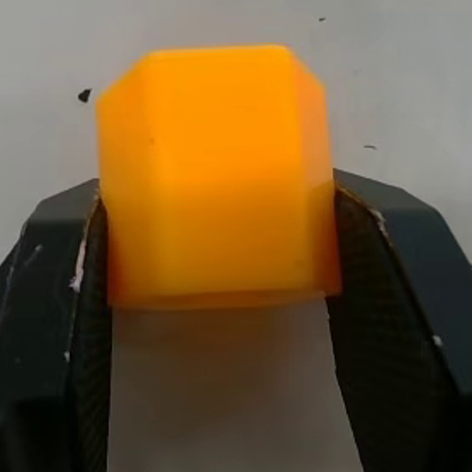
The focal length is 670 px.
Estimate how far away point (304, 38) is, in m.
0.11
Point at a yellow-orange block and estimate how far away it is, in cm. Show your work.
Position in the image: (211, 134)
Edge pixels: (208, 49), (224, 303)
Apparent size = √((224 − 208)² + (303 − 49)²) = 255 px
True size ≈ 3.1 cm
Distance = focal length × true size / apparent size = 670 × 3.1 / 255 = 8.1 cm
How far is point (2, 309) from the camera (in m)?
0.07
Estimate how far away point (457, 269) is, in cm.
6.7
